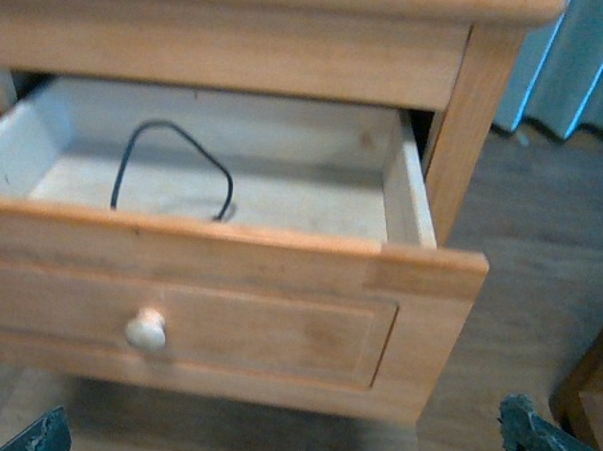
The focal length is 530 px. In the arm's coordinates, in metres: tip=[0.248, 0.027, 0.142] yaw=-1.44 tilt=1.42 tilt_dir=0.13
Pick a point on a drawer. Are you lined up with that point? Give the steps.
Drawer: pixel (169, 289)
Going straight down, the gripper lands: below the image
Gap right in the image: about -0.046 m
Gap up in the image: about 0.184 m
Image right, in the arm's axes = (cos(yaw), sin(yaw)) = (cos(-1.44), sin(-1.44)) = (0.130, -0.991)
Image up, in the arm's axes = (-sin(yaw), cos(yaw)) = (0.991, 0.130)
Move = gap right * image right + gap up * image up = -0.046 * (0.130, -0.991) + 0.184 * (0.991, 0.130) = (0.176, 0.070) m
New position = tip + move = (0.248, 0.027) + (0.176, 0.070) = (0.424, 0.097) m
Distance to move = sqrt(0.176^2 + 0.070^2) = 0.189 m
Lined up (within 0.02 m)? 0.189 >= 0.02, so no
